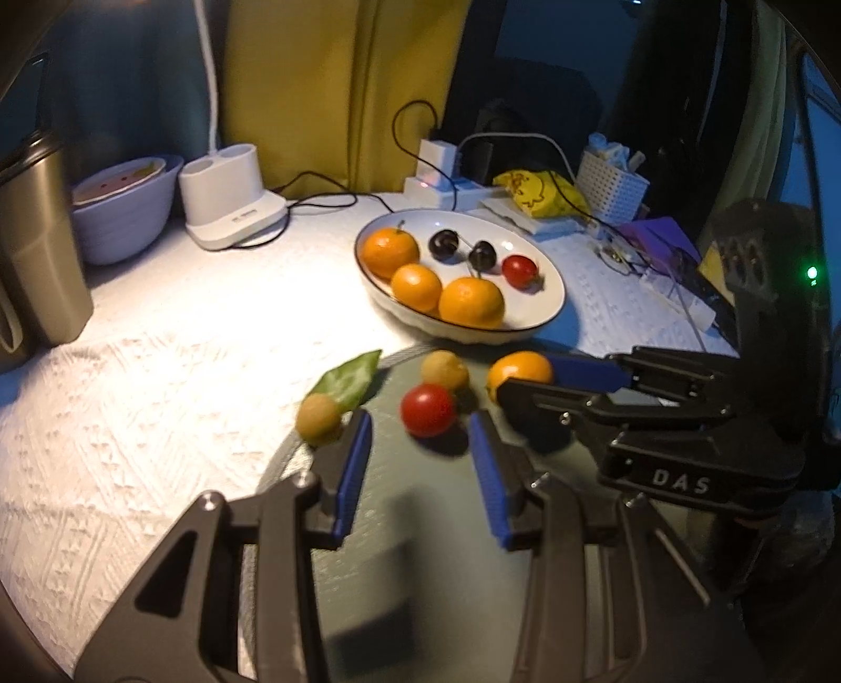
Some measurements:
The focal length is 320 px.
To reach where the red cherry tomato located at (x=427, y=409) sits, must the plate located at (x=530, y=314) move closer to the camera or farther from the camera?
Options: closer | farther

closer

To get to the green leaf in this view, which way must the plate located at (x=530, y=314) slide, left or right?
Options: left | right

left

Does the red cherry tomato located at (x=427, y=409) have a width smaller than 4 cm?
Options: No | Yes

Yes

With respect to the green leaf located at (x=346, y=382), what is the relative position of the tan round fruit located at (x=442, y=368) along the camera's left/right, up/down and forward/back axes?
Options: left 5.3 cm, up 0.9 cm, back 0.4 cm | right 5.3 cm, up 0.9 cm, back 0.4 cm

right 5.3 cm, up 0.9 cm, back 0.4 cm

